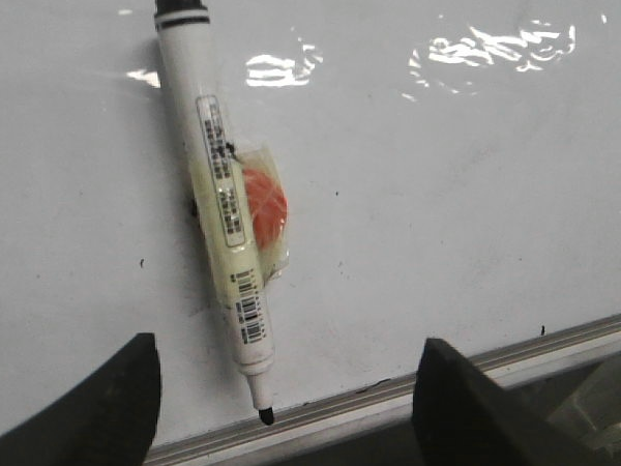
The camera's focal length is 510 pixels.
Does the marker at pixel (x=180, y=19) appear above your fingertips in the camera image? Yes
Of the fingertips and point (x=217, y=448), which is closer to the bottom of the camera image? Point (x=217, y=448)
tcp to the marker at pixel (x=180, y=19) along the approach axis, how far 2.1 in
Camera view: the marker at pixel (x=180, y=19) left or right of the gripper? Left
